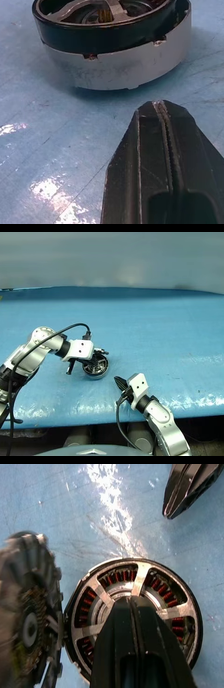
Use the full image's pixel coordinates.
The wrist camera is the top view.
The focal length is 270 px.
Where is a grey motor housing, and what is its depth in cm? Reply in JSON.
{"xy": [116, 62], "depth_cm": 13.9}
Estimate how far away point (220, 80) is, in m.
0.155
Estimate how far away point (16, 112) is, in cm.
16.3
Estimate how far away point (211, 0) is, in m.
0.223
